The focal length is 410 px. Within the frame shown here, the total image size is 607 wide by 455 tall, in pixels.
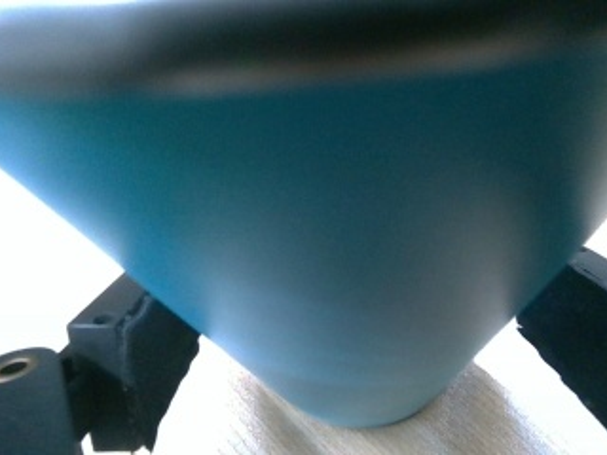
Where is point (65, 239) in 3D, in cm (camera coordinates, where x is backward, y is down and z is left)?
(-15.9, 0.5, 8.9)

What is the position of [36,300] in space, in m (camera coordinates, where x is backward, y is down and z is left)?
(-0.143, 0.025, 0.090)

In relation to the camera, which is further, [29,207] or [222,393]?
[29,207]

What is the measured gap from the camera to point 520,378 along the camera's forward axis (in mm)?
108

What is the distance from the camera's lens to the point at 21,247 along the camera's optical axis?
0.159 metres

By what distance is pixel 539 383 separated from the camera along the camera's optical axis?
0.106 m

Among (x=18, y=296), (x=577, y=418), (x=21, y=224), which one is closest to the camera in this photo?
(x=577, y=418)

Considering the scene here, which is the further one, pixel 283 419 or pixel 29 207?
pixel 29 207

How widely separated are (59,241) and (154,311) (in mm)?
109

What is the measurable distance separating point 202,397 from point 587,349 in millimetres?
95

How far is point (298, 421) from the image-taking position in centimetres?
10.9

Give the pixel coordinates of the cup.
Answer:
[323,247]

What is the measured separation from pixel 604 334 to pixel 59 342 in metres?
0.130

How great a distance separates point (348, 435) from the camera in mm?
105

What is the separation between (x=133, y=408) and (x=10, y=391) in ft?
0.055

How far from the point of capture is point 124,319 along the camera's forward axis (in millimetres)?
65

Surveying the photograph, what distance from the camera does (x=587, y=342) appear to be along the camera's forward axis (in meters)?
0.069

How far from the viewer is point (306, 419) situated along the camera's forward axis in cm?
10.9
